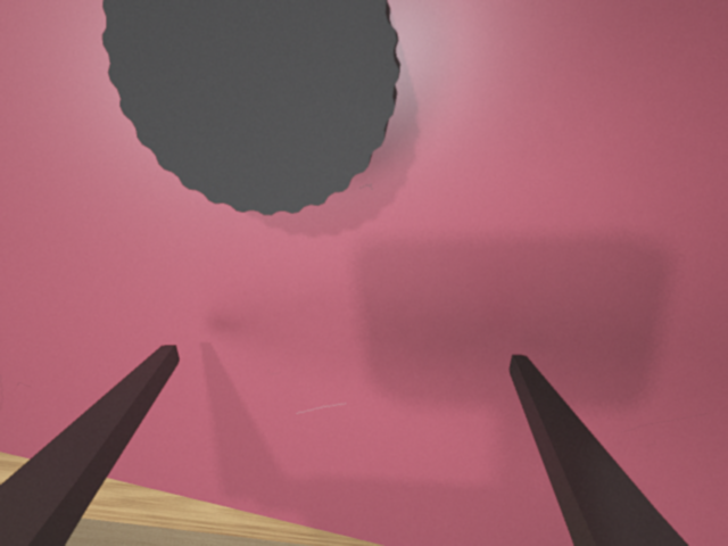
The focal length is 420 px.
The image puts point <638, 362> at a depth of 0.122 m.
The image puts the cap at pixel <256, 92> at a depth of 0.075 m.
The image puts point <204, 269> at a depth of 0.120 m.
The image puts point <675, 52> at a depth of 0.085 m.
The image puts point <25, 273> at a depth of 0.126 m.
